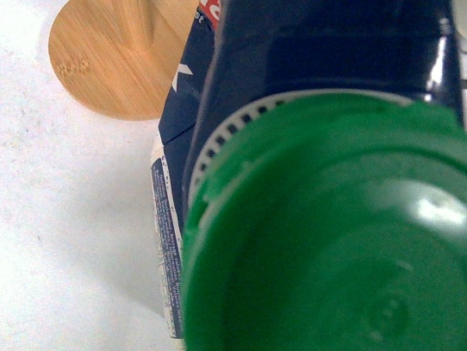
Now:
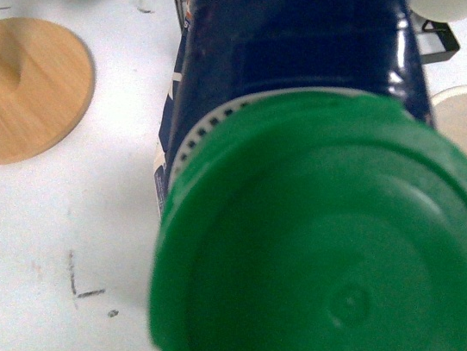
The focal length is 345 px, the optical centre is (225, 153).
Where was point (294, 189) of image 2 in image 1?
moved
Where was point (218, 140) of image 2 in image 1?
moved
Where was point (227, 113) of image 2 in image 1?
moved
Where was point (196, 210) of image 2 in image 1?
moved
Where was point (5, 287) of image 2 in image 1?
[134, 240]
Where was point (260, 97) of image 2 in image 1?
moved
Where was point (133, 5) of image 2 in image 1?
out of view
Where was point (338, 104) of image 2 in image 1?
moved
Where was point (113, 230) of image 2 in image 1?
hidden
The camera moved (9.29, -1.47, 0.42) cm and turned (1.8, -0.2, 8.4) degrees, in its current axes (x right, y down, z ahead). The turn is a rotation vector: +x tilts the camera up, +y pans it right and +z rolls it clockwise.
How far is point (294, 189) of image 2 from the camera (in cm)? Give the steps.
Same point in image 1: it moved, so can't triangulate
Depth by eye ~ 6.1 cm
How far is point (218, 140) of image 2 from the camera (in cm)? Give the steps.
Same point in image 1: it moved, so can't triangulate
Depth by eye ~ 6.7 cm
